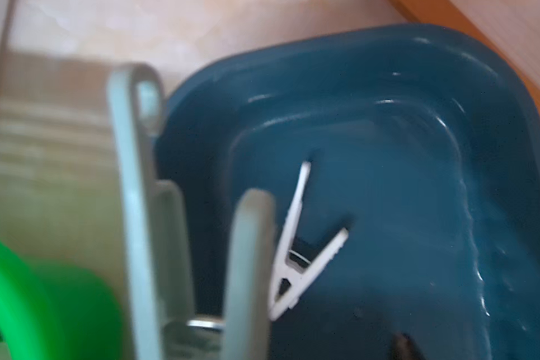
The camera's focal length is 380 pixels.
To move the dark blue tray located at (409, 115) away from the middle of the image, do I slide it right or left? right
Suppose the image is cut in two down the middle and only the left piece is saved. Is the part of the dark blue tray located at (409, 115) in the saved piece? no
